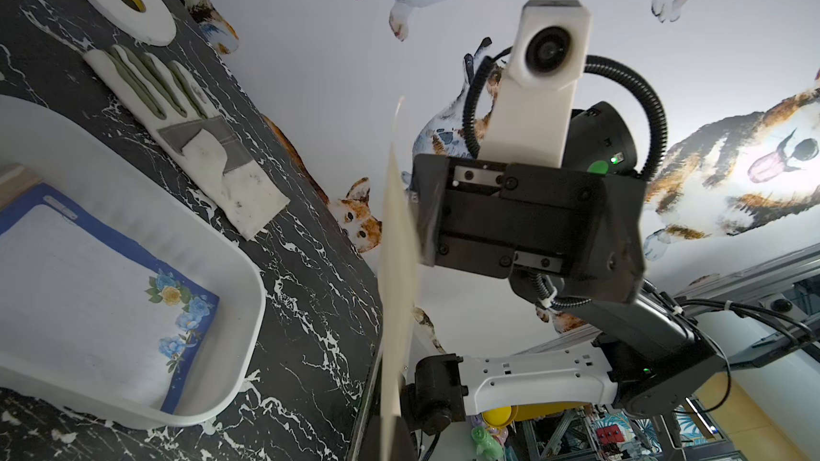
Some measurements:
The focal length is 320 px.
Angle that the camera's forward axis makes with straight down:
74°
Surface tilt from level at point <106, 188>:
83°
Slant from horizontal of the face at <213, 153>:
1°
